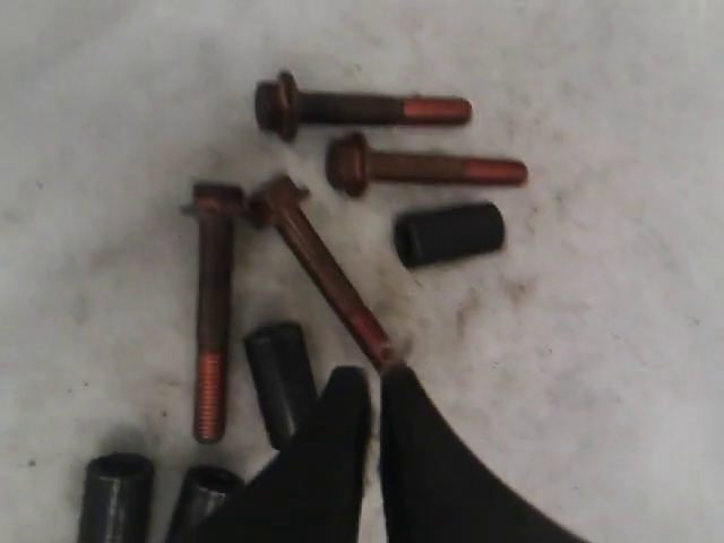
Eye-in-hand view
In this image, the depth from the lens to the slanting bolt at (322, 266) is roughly 17.2 centimeters.
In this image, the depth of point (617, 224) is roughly 22.0 centimeters.
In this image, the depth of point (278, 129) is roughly 16.7 centimeters.
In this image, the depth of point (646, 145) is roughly 22.4 centimeters.
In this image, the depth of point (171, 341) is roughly 16.8 centimeters.
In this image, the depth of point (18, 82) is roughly 15.6 centimeters.
